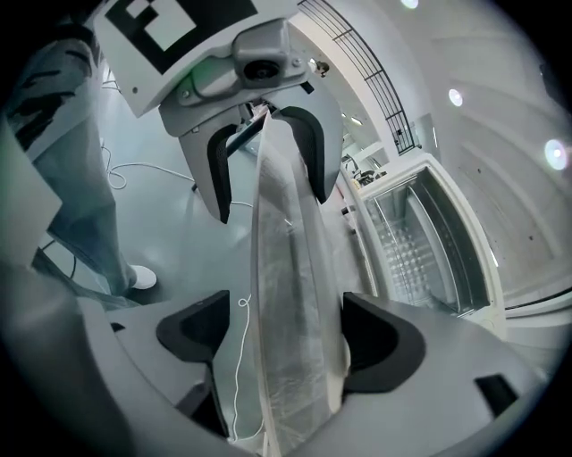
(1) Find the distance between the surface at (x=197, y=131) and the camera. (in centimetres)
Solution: I'd say 7.4 centimetres.
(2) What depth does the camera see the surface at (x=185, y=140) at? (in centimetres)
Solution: It's 7.5 centimetres away.
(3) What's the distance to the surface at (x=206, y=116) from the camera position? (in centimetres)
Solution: It's about 6.8 centimetres away.
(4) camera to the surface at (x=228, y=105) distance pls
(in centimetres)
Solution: Maybe 6.7 centimetres.
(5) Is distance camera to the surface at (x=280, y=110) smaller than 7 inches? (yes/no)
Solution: Yes
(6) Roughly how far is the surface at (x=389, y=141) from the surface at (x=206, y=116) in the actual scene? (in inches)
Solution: ~222.1 inches
